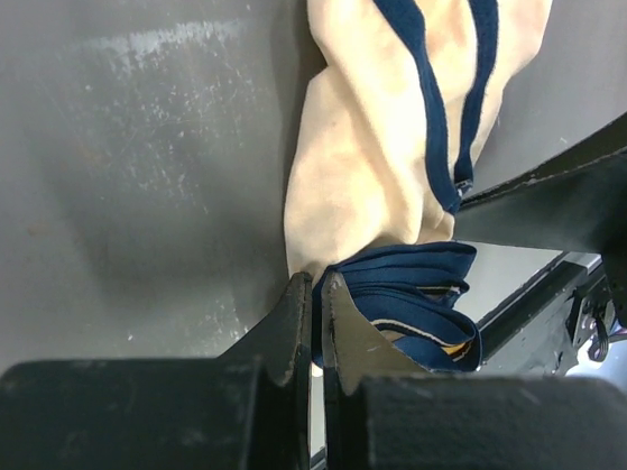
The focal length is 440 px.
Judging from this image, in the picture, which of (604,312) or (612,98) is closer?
(612,98)

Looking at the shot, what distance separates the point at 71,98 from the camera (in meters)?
0.10

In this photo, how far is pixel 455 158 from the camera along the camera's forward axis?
0.16 m

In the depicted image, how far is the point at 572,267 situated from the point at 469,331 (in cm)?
24.8

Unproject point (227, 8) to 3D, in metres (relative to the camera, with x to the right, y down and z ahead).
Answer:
(-0.022, -0.057, 0.110)

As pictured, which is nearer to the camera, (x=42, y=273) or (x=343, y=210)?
(x=42, y=273)

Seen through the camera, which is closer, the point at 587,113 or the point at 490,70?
the point at 490,70

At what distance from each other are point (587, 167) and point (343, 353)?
124mm

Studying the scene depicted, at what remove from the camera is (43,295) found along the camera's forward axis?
106mm

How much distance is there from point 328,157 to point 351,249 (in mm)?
31

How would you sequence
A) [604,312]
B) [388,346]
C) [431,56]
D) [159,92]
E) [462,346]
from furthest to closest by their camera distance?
[604,312], [462,346], [431,56], [159,92], [388,346]

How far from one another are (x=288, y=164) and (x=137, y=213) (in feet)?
0.16

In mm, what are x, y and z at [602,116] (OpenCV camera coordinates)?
(187, -77, 278)

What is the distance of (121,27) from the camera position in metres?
0.10

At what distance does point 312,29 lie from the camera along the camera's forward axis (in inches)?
4.75

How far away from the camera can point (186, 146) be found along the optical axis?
11.6cm

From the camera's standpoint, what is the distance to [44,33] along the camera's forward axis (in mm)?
88

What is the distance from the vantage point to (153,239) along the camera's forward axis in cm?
11.9

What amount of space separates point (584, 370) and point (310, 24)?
0.46 meters

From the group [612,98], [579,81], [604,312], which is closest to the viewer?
[579,81]

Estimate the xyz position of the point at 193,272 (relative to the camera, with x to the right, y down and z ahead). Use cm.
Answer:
(-3.6, 1.1, 13.0)

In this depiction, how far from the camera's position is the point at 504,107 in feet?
0.67
